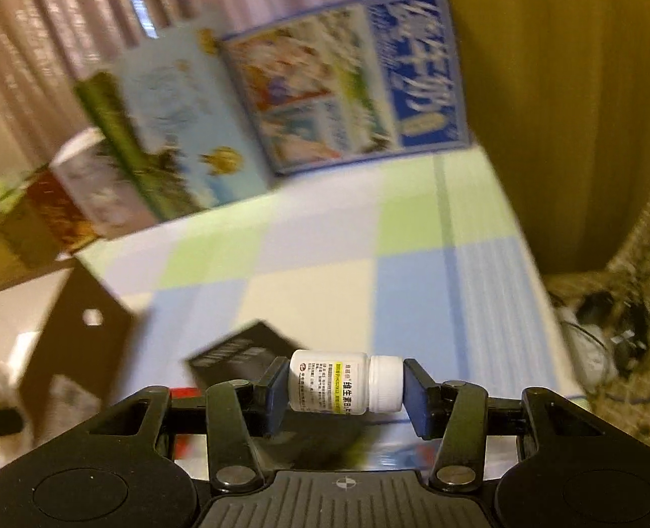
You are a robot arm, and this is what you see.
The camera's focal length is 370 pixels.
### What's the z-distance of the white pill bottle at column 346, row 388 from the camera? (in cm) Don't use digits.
thirteen centimetres

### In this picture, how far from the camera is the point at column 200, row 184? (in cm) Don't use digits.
fifty-two centimetres

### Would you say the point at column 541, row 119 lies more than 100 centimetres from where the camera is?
no

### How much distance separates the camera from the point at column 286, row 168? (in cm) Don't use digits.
fifty-five centimetres

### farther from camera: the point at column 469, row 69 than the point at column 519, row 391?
yes

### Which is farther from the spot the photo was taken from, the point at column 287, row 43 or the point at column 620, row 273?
the point at column 620, row 273

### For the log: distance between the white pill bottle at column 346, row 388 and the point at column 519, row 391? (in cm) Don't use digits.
nineteen centimetres

